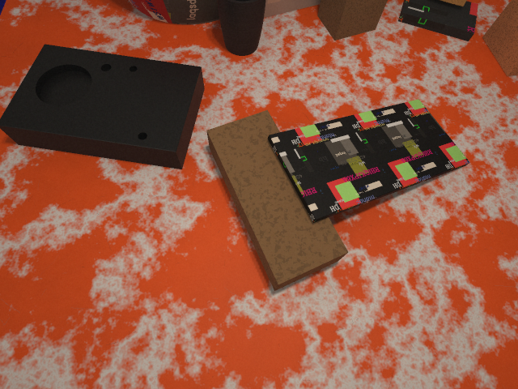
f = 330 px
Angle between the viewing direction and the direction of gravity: 25°
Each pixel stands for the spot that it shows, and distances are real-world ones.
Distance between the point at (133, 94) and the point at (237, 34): 12 centimetres
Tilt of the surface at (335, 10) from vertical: 0°
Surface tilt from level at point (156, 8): 74°
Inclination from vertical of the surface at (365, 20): 0°
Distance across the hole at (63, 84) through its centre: 5 centimetres
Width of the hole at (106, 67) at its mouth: 1 centimetre
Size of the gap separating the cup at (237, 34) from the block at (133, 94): 5 centimetres
